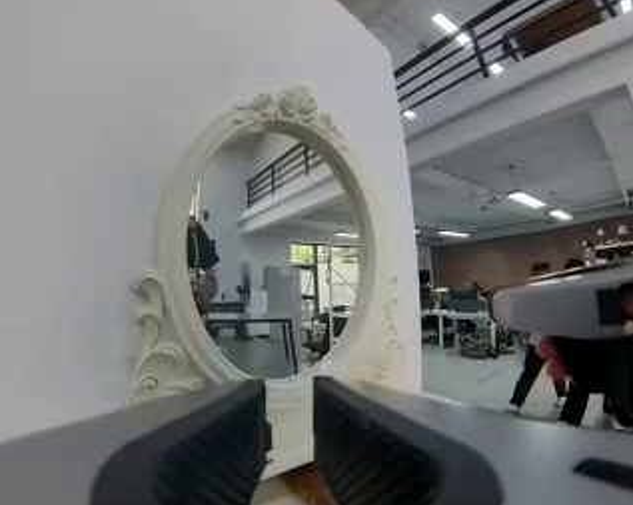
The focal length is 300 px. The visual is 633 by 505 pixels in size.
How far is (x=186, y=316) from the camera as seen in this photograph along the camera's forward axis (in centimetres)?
48.2

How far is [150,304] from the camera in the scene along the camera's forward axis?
1.488ft

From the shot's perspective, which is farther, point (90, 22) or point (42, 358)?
point (90, 22)

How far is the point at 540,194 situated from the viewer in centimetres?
464.4

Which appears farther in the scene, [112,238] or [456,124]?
[456,124]

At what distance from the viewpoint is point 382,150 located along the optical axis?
0.874 metres

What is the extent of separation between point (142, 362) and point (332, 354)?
424 millimetres

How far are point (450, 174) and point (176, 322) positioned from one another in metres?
4.097

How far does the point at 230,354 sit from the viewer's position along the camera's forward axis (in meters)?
0.555

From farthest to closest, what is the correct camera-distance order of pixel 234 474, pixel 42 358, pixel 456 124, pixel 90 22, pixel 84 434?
pixel 456 124 > pixel 90 22 > pixel 42 358 > pixel 234 474 > pixel 84 434

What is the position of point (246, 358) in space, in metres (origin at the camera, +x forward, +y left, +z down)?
(0.578, 0.138, 0.215)

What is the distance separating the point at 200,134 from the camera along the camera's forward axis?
518 millimetres

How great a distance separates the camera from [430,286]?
6232mm

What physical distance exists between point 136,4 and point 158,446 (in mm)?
778

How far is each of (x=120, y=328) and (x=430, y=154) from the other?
3420 millimetres

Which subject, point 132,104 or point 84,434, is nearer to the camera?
point 84,434

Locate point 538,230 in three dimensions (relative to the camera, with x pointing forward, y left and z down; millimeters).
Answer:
(5810, -4799, -430)

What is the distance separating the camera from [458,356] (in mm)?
5201

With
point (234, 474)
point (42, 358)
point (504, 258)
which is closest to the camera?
point (234, 474)

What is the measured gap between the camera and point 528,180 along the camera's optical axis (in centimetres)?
409.6

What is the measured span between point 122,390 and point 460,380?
15.391 ft

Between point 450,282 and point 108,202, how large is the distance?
671.5 cm

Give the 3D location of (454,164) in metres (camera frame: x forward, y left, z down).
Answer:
(3.562, -1.744, -1.086)
